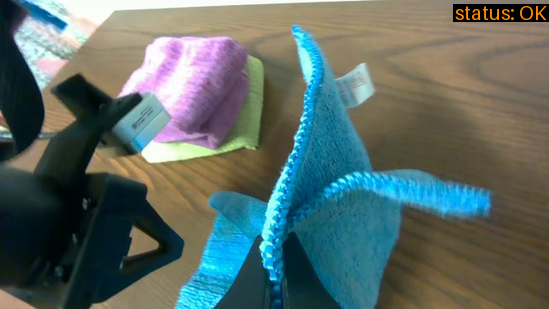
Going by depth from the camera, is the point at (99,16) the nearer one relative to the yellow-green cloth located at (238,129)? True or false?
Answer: False
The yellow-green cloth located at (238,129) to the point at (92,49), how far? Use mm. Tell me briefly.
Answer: It comes to 548 mm.
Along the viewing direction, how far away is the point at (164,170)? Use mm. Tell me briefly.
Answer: Maybe 363 mm.
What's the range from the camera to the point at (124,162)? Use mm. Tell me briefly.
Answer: 400 mm.
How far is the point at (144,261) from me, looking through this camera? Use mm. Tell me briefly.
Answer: Looks like 192 mm.
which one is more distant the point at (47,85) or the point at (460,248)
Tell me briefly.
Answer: Looks like the point at (47,85).
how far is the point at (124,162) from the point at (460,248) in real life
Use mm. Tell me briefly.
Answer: 408 mm
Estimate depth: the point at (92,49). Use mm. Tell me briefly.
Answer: 646 mm, roughly.
